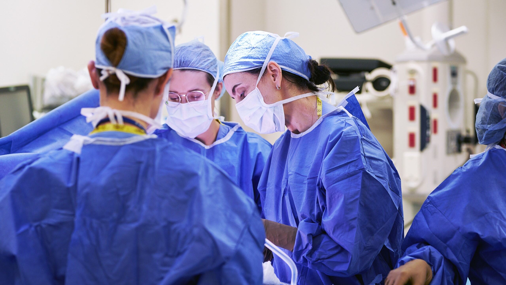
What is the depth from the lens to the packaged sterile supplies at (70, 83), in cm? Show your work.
Edges: (44, 87), (92, 87)
Real size across the view ~ 17.0 cm
Size in the image = 92 - 44 = 48 px
Focal length ~ 1360 px
Distance from the camera = focal length * real size / size in the image = 1360 * 17.0 / 48 = 481.7 cm
